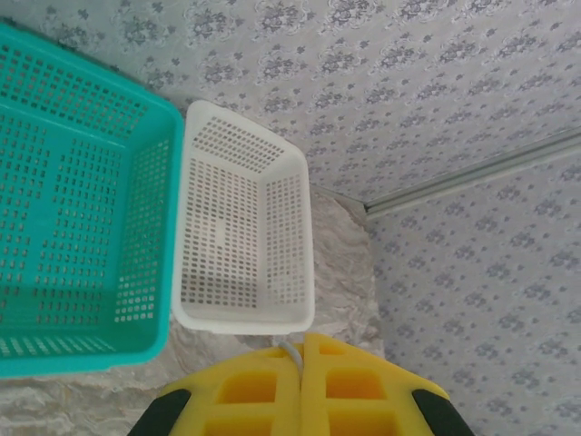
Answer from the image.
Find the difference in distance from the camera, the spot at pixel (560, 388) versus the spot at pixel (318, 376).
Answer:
25 inches
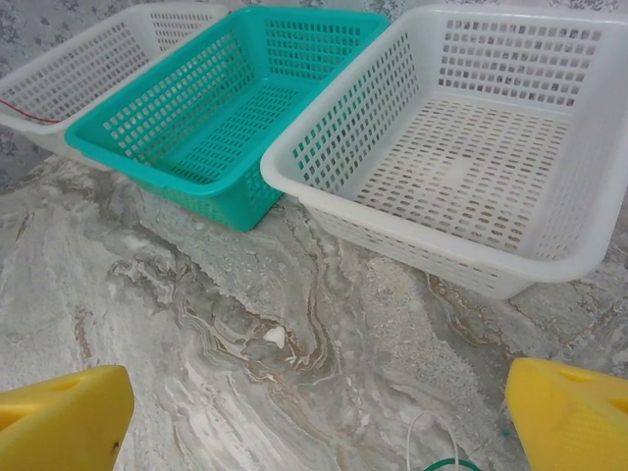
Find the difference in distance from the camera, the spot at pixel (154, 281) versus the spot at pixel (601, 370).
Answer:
5 inches
